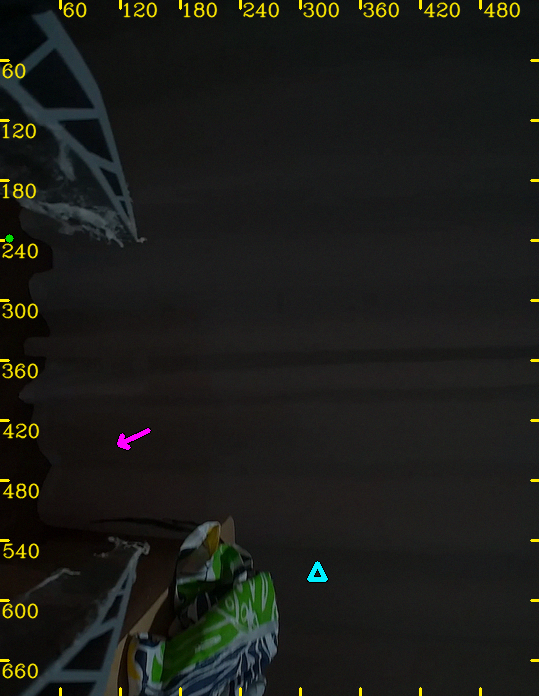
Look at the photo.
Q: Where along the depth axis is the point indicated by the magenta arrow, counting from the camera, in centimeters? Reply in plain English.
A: It's 108.2 centimetres away.
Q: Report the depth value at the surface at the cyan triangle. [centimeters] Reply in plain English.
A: Somewhere near 96.0 centimetres.
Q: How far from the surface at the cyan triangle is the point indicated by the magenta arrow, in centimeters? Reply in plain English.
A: Around 58.5 centimetres, point to point.
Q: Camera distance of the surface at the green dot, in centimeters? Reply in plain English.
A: Depth: 109.6 centimetres.
